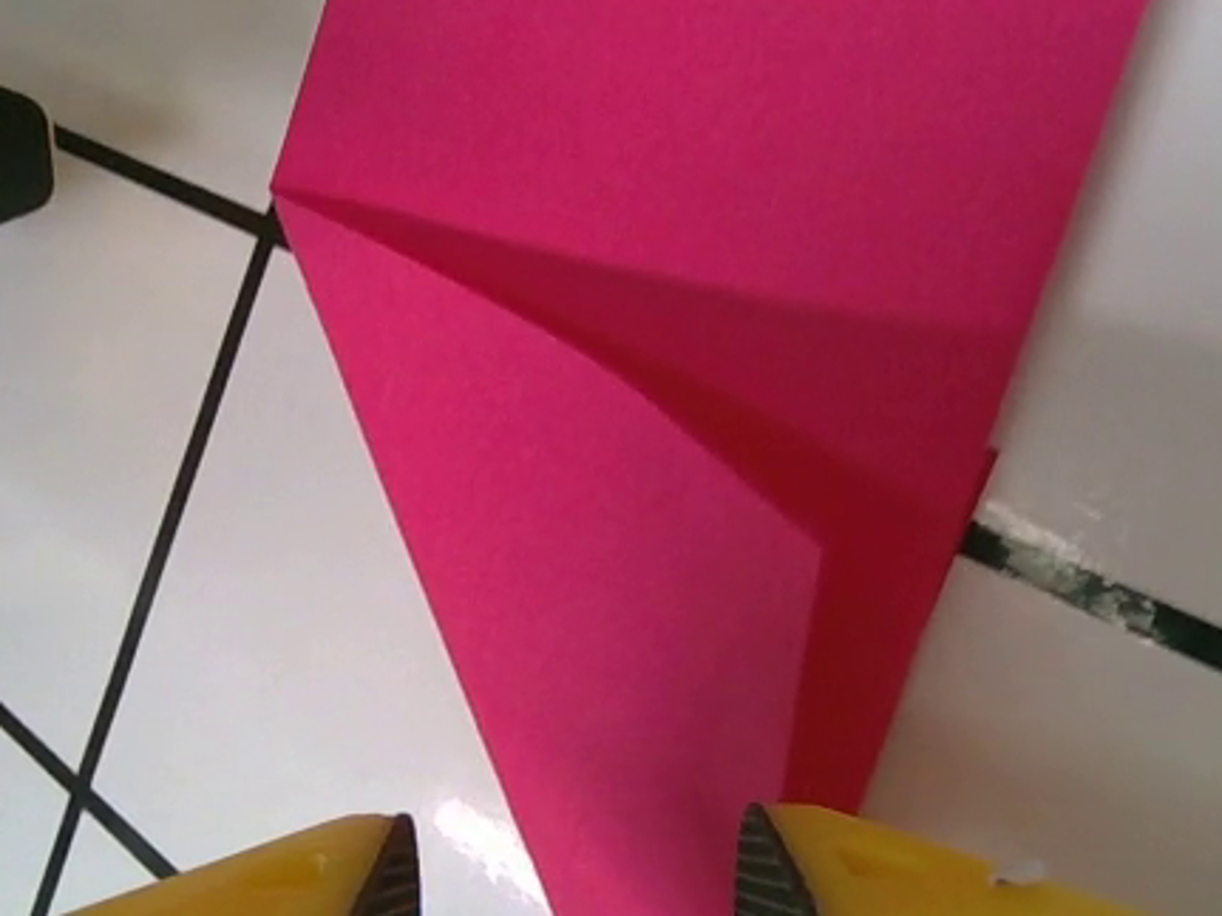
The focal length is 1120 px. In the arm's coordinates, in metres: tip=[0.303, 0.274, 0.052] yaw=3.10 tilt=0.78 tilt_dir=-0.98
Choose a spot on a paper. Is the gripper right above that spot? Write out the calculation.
Paper: at (710, 83)
Going straight down, the gripper lands at: (749, 803)
Offset right in the picture ≈ 0.000 m
Offset up in the picture ≈ 0.084 m
Picture right, in the arm's axes = (cos(yaw), sin(yaw)) = (cos(3.10), sin(3.10)) = (-0.999, 0.042)
Picture up, in the arm's axes = (-sin(yaw), cos(yaw)) = (-0.042, -0.999)
Move = offset right · picture right + offset up · picture up = 0.000 · (-0.999, 0.042) + 0.084 · (-0.042, -0.999) = (-0.004, -0.084) m
Goal = tip + move = (0.303, 0.274) + (-0.004, -0.084) = (0.299, 0.190) m
Distance to move = √((-0.004)² + (-0.084)²) = 0.084 m
Lined up (within 0.02 m)? 0.084 ≥ 0.02, so no
